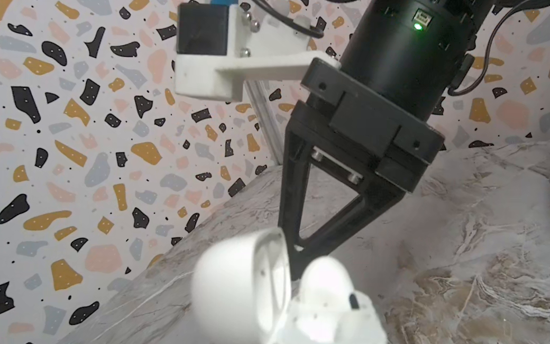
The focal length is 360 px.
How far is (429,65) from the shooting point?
0.518 feet

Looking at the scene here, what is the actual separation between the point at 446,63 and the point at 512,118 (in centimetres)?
63.3

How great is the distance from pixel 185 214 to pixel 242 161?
205mm

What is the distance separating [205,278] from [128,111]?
2.501 ft

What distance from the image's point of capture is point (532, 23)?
1.875ft

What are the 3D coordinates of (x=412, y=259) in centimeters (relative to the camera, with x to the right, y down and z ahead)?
(18.4, 10.9, 45.1)

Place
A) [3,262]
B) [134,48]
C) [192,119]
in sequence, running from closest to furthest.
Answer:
[3,262] → [134,48] → [192,119]

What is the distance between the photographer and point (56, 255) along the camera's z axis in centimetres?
67.5

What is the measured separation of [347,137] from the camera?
0.163 m

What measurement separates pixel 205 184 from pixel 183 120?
149 millimetres

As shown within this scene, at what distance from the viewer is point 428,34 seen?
0.508 ft

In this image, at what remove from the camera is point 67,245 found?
686mm

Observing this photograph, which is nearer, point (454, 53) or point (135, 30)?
point (454, 53)

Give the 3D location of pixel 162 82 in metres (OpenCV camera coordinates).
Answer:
(-0.237, -0.183, 0.822)

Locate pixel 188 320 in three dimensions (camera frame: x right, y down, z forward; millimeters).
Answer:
(-120, 200, 544)

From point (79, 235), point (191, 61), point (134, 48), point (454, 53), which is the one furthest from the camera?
point (134, 48)

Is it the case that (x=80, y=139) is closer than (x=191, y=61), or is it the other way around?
(x=191, y=61)

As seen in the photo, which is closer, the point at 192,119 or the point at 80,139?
the point at 80,139

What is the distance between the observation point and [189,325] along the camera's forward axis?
0.532 metres

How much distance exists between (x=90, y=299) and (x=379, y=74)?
71.0cm

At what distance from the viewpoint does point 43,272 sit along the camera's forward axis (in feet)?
2.166

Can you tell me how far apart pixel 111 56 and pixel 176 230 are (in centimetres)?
35.6

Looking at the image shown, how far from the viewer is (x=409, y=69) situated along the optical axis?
0.158 meters
